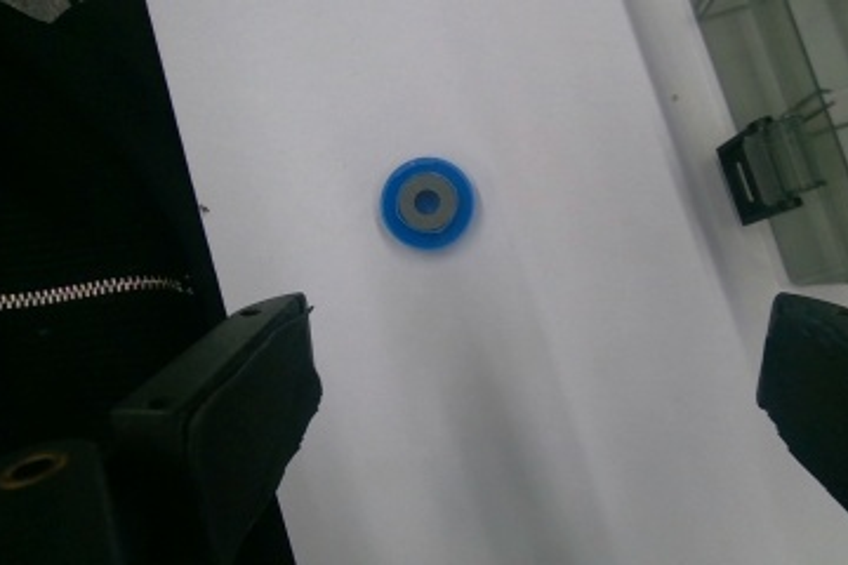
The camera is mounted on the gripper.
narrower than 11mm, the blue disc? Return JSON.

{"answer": false}

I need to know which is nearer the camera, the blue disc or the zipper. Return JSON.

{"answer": "blue disc"}

